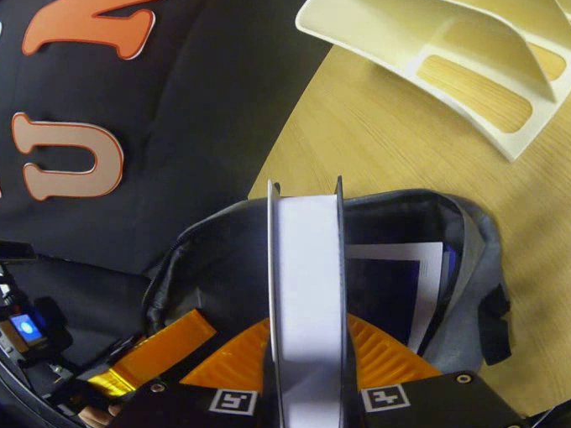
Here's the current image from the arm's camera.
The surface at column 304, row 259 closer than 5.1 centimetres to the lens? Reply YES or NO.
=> NO
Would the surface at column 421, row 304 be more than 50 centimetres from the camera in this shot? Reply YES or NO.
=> NO
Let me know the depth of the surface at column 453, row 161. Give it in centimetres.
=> 24.2 centimetres
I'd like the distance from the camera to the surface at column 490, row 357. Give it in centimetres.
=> 15.5 centimetres
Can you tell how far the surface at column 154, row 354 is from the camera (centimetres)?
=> 15.6 centimetres
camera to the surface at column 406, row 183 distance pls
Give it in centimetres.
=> 30.3 centimetres
